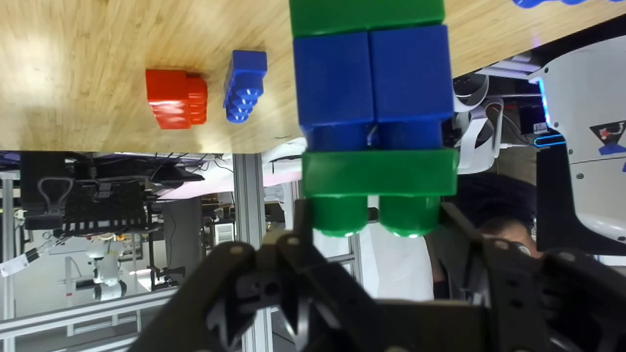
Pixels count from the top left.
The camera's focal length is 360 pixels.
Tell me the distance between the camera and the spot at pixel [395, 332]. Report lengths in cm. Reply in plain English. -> Roughly 7.5 centimetres.
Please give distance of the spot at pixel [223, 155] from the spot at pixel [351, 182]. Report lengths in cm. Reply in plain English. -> Somewhere around 107.3 centimetres.
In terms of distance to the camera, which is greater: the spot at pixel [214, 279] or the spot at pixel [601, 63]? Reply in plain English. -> That's the spot at pixel [601, 63].
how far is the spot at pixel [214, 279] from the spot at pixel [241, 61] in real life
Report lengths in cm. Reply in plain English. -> I get 26.2 centimetres.
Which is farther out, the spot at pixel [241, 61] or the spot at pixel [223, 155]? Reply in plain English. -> The farther one is the spot at pixel [223, 155].
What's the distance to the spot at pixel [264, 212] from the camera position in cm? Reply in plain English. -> Roughly 104.5 centimetres.
